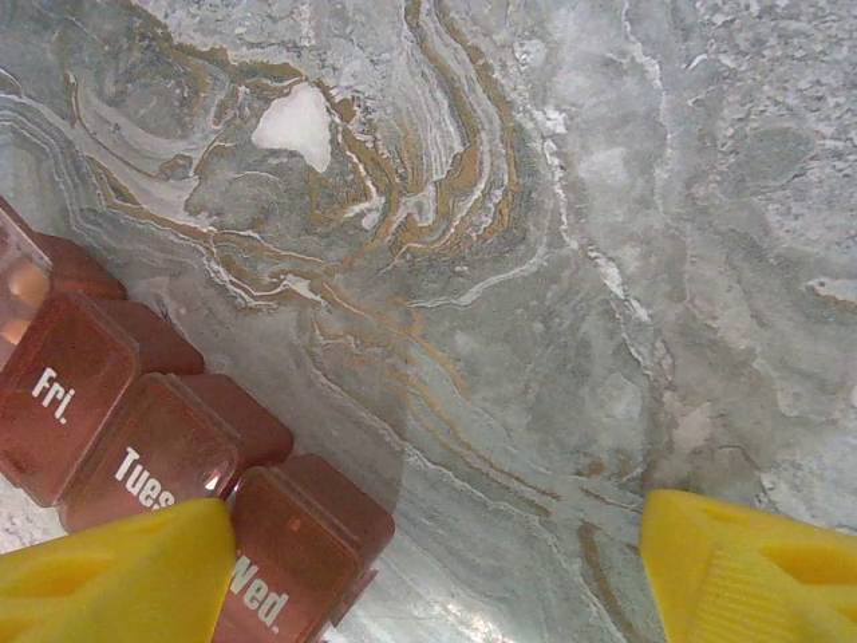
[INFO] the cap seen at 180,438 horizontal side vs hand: left
